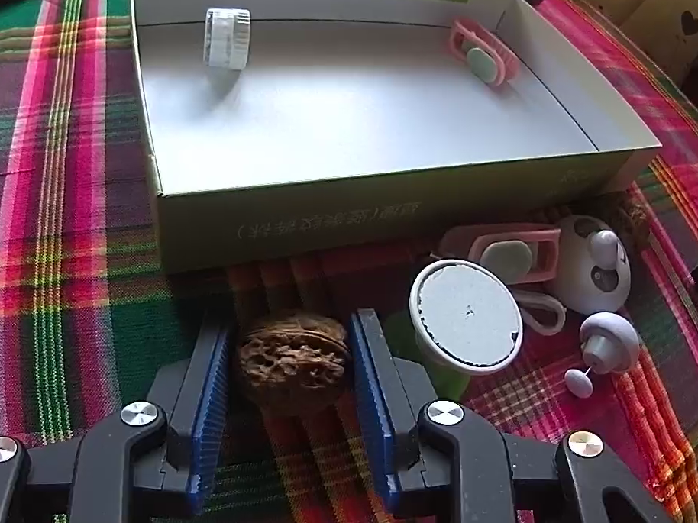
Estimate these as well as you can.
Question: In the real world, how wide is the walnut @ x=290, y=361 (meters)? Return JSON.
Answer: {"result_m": 0.026}

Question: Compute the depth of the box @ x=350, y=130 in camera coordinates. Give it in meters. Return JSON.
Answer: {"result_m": 0.193}

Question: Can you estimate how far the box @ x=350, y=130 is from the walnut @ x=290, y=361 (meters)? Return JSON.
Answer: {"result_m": 0.115}

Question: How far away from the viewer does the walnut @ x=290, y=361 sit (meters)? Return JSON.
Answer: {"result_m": 0.101}

